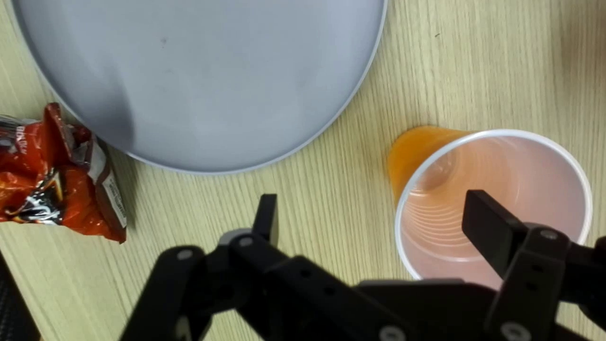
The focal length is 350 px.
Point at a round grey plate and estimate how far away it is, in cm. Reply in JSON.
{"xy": [213, 85], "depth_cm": 26.9}
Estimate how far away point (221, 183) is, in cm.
29.8
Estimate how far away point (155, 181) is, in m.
0.301
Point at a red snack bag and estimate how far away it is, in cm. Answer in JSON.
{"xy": [76, 184], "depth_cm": 24.1}
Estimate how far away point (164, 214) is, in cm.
30.9
